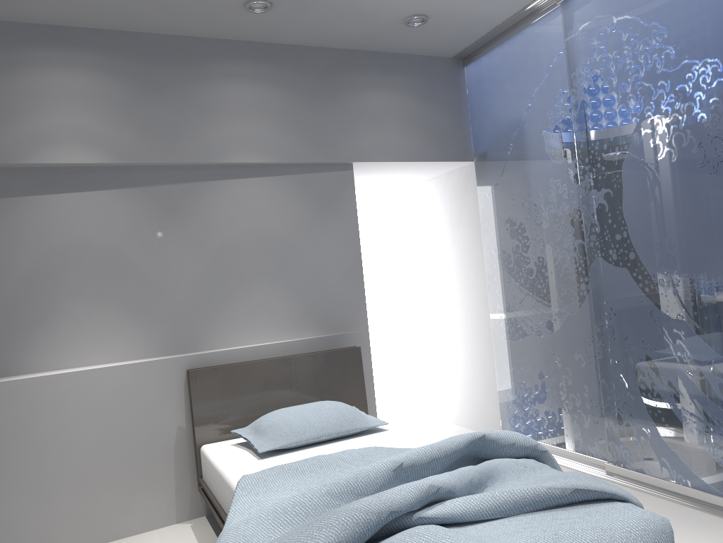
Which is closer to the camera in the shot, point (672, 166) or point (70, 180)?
point (672, 166)

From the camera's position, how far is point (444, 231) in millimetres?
4970

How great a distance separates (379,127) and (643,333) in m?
2.09

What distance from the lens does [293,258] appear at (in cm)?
392

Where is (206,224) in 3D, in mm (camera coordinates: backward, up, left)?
(-3722, 279, 921)

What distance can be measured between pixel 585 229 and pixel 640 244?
381 millimetres

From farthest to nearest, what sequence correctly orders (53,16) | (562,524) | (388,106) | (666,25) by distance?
(388,106) → (53,16) → (666,25) → (562,524)

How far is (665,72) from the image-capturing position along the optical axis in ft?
9.71

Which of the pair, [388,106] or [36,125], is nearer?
[36,125]

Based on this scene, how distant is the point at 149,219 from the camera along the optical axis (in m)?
3.59

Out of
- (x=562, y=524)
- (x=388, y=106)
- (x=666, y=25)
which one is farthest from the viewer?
(x=388, y=106)

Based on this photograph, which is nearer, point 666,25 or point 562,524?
point 562,524

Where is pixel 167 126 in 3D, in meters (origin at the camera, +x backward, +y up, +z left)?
(-3.60, 0.83, 1.11)

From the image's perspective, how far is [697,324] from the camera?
2.91 metres

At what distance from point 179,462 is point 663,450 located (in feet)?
8.33

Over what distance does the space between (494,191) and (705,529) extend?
93.2 inches

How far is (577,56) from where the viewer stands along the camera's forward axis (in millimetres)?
3463

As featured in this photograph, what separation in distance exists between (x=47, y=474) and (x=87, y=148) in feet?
5.59

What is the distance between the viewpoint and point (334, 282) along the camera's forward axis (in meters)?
4.02

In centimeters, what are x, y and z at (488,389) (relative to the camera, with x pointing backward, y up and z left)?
(-459, -87, -93)

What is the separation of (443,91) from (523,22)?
29.4 inches

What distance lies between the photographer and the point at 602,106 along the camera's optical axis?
131 inches

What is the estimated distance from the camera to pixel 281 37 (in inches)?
151
